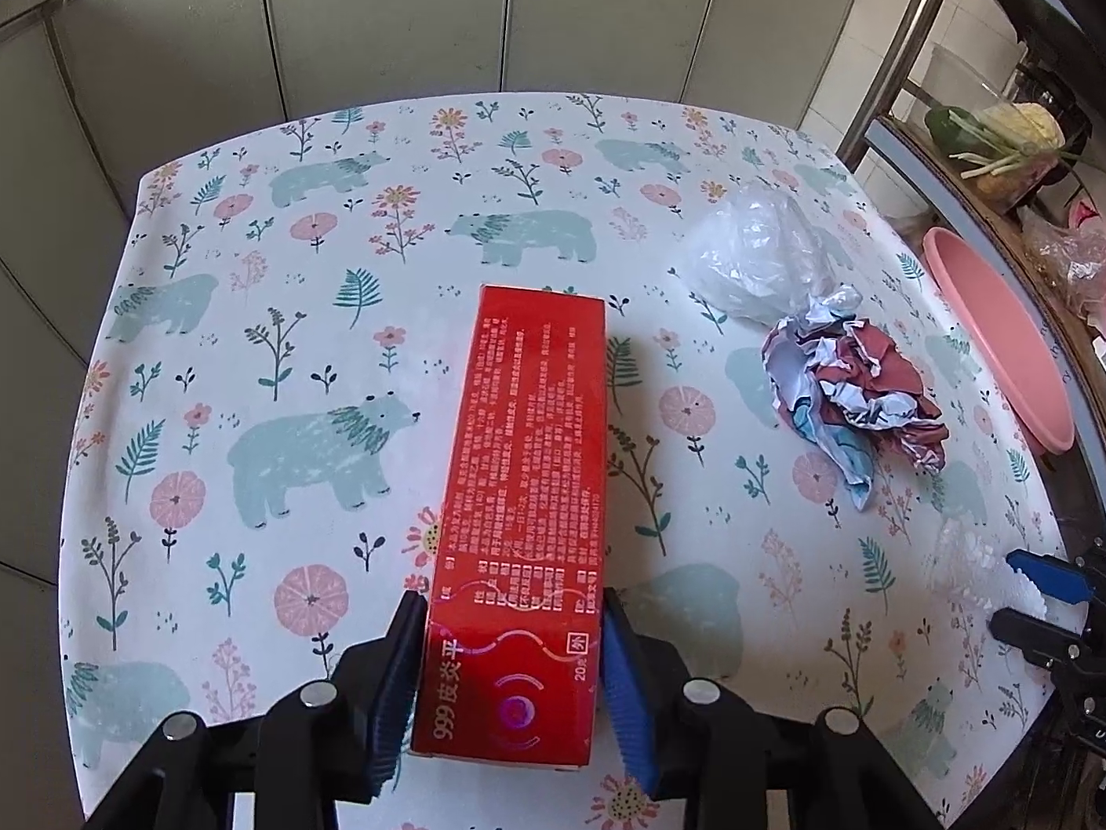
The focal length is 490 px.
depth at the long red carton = 0.12 m
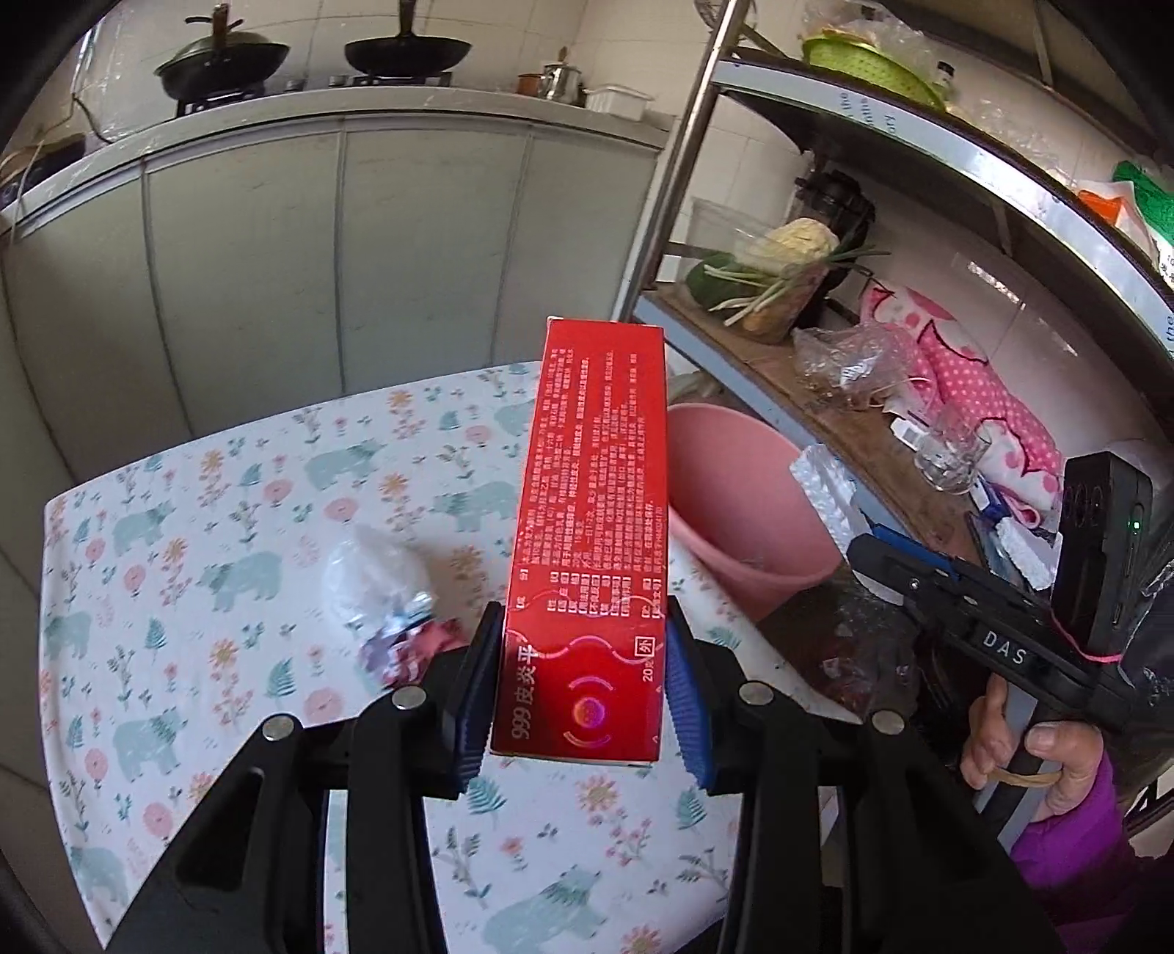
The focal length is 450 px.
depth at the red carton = 0.11 m
